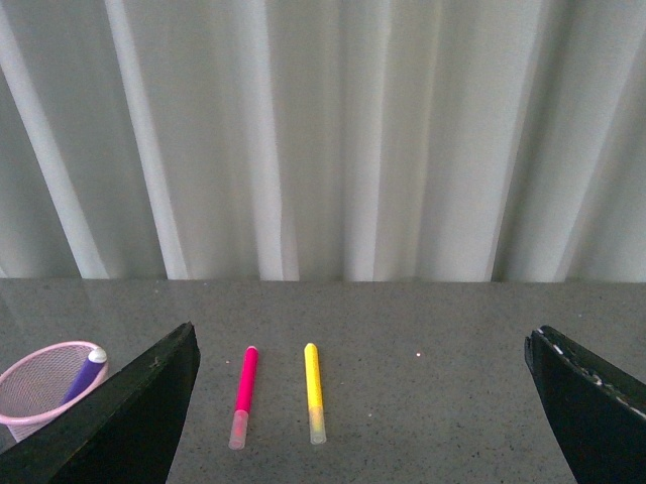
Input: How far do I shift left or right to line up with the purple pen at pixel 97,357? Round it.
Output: Left by 21 cm
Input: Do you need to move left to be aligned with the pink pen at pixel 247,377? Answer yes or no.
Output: Yes
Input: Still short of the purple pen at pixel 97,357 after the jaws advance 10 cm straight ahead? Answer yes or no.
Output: Yes
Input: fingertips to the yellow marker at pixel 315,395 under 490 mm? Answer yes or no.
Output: Yes
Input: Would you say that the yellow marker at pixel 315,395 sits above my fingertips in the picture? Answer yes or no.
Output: No
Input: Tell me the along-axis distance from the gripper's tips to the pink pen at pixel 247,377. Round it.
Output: About 25 cm
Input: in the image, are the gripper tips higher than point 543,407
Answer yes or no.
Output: Yes
